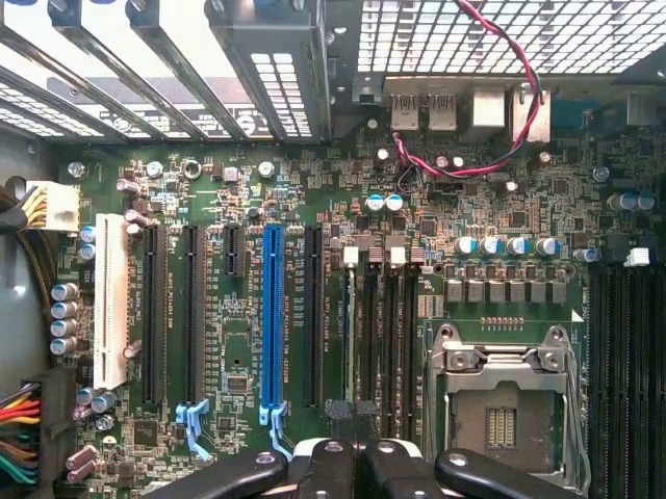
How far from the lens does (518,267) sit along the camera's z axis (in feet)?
0.685

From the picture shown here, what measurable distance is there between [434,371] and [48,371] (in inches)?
7.66

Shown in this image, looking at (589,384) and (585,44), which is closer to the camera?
(585,44)

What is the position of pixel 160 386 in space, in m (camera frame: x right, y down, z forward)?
(-0.087, 0.067, 0.207)

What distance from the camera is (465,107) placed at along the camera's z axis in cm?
19.2

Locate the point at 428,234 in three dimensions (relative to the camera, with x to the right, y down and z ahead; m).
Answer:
(0.049, -0.010, 0.210)

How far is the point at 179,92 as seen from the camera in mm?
149

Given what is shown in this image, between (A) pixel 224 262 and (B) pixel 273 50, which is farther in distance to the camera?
(A) pixel 224 262

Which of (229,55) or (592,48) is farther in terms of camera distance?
(592,48)

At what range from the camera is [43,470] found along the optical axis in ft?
0.622

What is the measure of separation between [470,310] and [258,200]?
0.404ft

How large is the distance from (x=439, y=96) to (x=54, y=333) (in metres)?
0.223

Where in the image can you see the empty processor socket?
[502, 400]

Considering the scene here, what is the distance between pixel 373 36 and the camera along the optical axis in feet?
0.479

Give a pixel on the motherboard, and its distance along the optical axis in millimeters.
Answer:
(500, 198), 209 millimeters

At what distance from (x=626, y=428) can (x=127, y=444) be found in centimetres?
25.7

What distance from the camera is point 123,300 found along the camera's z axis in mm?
209

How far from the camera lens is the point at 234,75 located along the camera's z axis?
0.443 feet

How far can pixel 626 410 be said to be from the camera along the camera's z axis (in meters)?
0.206
